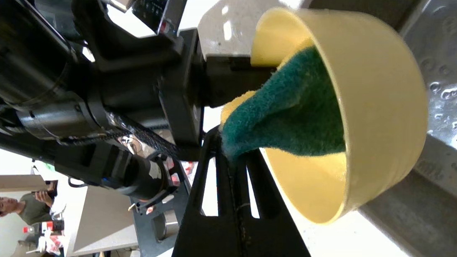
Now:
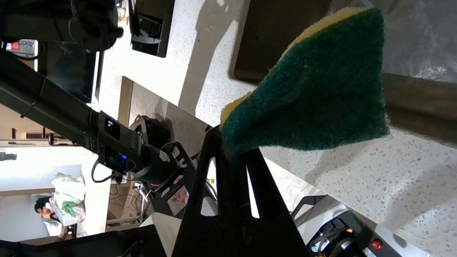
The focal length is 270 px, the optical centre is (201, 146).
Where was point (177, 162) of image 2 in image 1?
[169, 177]
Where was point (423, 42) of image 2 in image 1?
out of view
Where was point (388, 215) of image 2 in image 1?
out of view
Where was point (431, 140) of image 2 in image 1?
out of view
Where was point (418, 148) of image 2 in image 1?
out of view
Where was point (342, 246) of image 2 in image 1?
out of view
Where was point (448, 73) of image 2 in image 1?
out of view
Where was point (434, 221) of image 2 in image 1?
out of view
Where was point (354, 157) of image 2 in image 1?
out of view
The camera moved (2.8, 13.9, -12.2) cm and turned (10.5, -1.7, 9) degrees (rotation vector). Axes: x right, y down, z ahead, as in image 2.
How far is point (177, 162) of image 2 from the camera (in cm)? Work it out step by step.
Same point in image 1: (169, 177)
Lens distortion: small
Without the rotation = (169, 177) rotated by (-10.5, 1.7, -9) degrees = (185, 233)
Disparity in y = 233 − 162 = 71 px
Pixels from centre = 233 − 146 = 87 px
Depth = (focal length × move down − pixels from centre × move ahead) / disparity = (270 × 13.9 − 87 × (-12.2)) / 71 = (3753 − (-1061.4)) / 71 = 4814.4 / 71 = 67.8 cm
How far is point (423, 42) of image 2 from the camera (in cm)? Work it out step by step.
Same point in image 1: out of view, so can't triangulate
Estimated depth ≈ 41.2 cm
